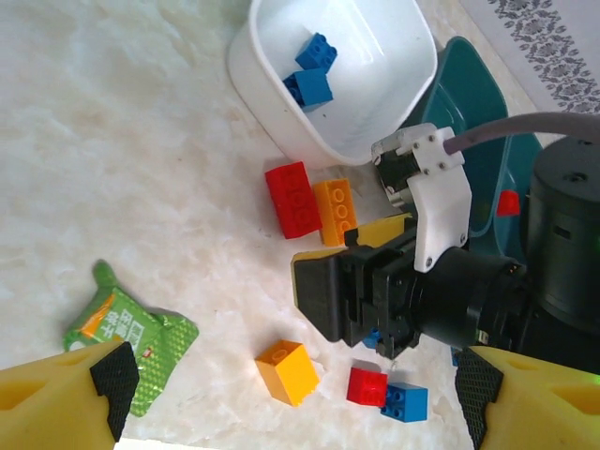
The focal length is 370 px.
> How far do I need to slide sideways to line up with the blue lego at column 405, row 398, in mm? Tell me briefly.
Approximately 111 mm to the right.
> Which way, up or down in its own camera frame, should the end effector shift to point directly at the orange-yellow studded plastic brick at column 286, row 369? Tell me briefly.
Looks like down.
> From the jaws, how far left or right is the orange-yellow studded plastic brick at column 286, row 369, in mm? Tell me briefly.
8 mm to the left, more or less.
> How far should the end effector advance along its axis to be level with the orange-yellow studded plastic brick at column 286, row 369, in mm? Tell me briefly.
Looks like 143 mm.
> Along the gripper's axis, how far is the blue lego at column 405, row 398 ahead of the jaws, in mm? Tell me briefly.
The blue lego at column 405, row 398 is 189 mm ahead.
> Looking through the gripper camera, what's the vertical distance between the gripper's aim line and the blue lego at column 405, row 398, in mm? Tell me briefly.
246 mm down in the tool frame.
